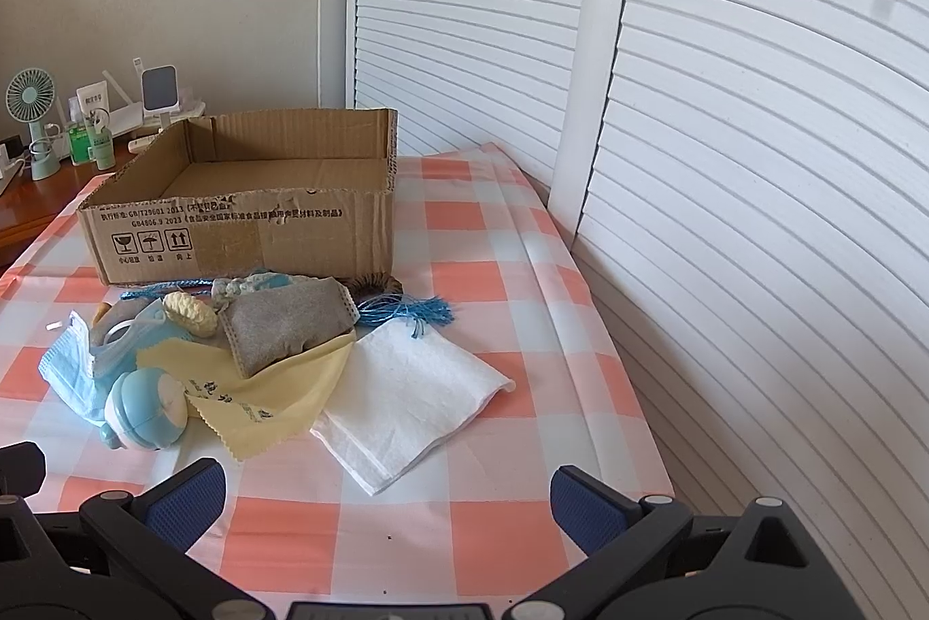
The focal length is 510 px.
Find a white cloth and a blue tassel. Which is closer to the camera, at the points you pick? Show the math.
White cloth: at (404, 390), depth ~ 29.4 cm
Blue tassel: at (381, 307), depth ~ 34.7 cm
Compare the depths: 29.4 < 34.7
Closer: white cloth
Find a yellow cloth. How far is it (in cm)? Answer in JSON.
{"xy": [257, 412], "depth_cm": 27.6}
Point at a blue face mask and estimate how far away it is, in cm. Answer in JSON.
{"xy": [75, 369], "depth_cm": 28.2}
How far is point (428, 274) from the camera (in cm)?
39.7
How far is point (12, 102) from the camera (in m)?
0.63
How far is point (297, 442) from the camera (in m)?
0.28
